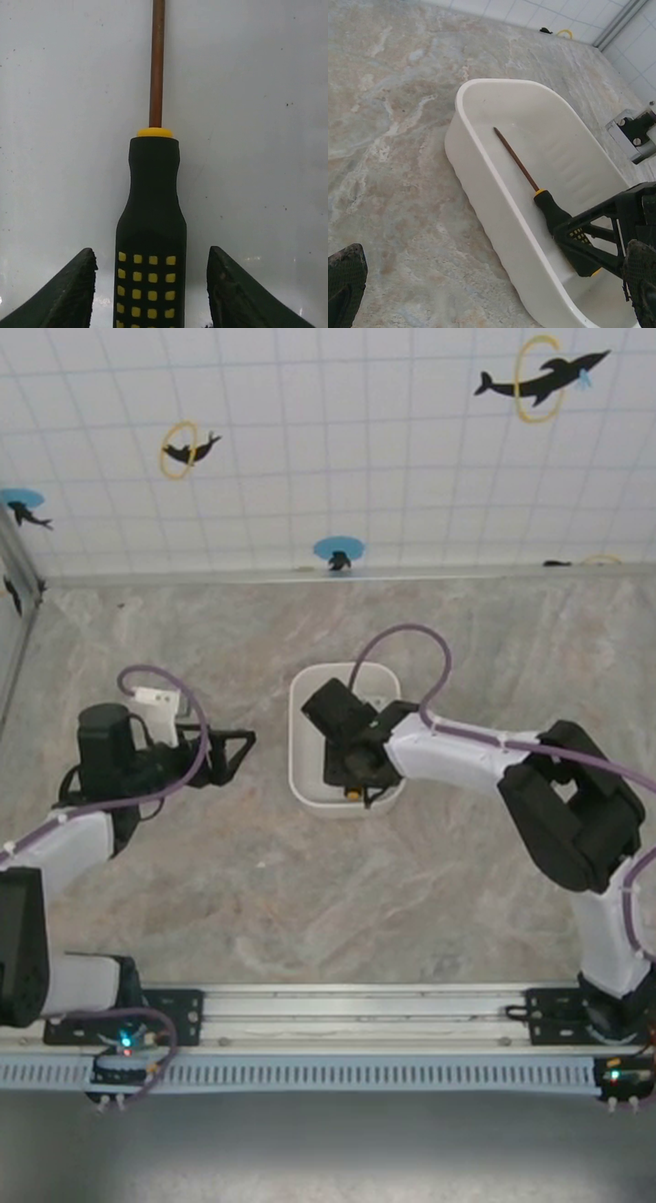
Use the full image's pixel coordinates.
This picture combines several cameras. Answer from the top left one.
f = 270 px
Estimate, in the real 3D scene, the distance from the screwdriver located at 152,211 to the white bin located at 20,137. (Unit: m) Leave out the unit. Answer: 0.074
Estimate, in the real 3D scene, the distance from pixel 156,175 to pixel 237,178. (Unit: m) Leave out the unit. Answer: 0.037
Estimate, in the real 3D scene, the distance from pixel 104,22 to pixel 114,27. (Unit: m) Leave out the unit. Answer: 0.005
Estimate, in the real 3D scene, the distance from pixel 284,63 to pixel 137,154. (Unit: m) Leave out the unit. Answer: 0.066
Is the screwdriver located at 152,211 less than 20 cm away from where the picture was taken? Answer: yes
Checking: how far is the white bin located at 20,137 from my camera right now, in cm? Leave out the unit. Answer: 11.7
